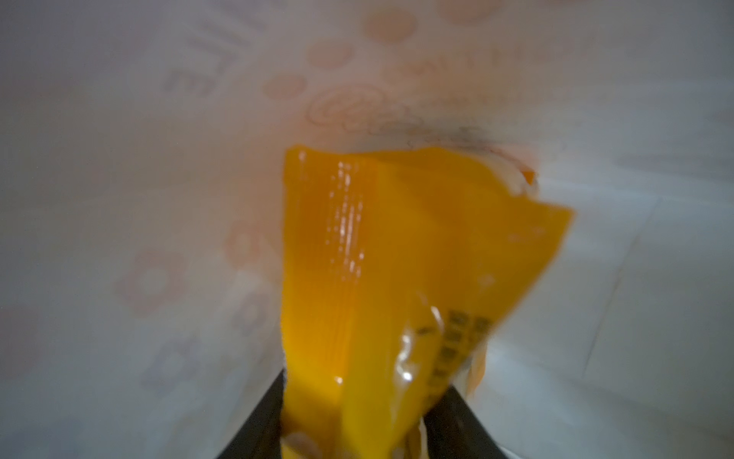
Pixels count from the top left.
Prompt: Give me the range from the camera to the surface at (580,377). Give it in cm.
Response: 16.4 centimeters

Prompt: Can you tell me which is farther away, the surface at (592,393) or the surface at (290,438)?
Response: the surface at (592,393)

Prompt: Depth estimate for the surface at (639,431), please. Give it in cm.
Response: 14.8 centimeters

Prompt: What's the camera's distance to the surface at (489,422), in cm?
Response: 17.2 centimeters

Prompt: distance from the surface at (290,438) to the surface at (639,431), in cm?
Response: 20.5 centimeters

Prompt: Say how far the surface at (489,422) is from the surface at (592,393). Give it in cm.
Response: 6.5 centimeters

